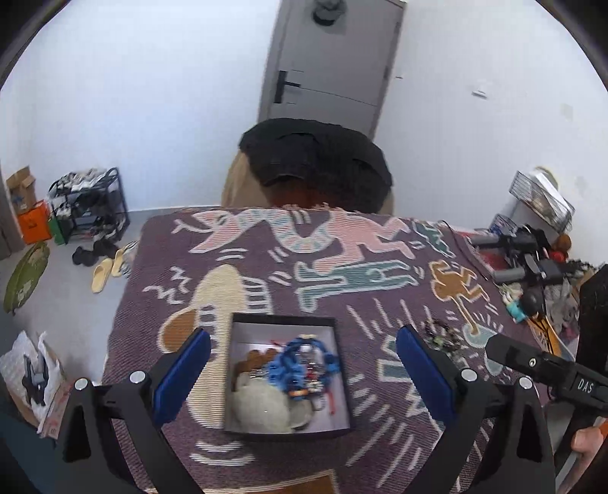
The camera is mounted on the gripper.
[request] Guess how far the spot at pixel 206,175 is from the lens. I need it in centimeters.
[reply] 151.1 centimeters
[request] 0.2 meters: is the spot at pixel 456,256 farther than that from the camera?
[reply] yes
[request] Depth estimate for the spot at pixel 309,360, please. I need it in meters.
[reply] 0.218 meters
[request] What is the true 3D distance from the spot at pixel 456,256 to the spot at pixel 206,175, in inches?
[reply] 63.1 inches
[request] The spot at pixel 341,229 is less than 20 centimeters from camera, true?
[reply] no
